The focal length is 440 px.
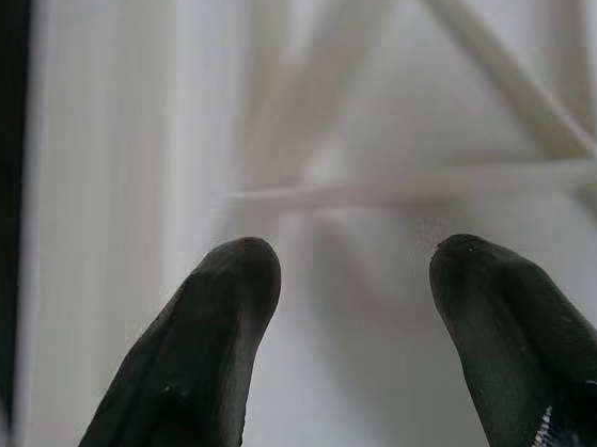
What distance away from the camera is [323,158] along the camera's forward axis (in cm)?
16.0

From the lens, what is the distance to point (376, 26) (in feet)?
0.521

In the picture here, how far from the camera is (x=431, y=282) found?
0.340 feet

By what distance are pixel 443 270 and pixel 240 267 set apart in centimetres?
4.5

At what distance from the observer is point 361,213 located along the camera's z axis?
0.150m

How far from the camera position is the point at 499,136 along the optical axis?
0.433ft

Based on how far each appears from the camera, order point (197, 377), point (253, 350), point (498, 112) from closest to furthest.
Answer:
1. point (197, 377)
2. point (253, 350)
3. point (498, 112)

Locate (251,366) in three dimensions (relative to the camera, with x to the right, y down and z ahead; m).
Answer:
(-0.009, 0.028, 0.086)

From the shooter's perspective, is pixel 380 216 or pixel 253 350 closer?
pixel 253 350

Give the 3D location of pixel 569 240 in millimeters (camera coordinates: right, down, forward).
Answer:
(76, 5, 120)

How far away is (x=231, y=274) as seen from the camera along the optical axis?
76 millimetres

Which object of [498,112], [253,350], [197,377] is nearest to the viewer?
[197,377]

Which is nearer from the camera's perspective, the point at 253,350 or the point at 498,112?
the point at 253,350

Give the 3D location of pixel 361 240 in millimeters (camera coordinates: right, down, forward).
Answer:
(21, 6, 147)

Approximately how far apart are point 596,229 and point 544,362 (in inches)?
3.05

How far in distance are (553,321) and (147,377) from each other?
58 millimetres

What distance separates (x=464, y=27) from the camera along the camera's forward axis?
14.3 cm

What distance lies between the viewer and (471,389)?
84 mm

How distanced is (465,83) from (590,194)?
0.170 feet

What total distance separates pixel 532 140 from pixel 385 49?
0.062 meters

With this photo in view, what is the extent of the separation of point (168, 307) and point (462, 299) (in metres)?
0.055

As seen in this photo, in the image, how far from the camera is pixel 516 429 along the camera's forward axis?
0.065 meters

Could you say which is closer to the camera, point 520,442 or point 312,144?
point 520,442
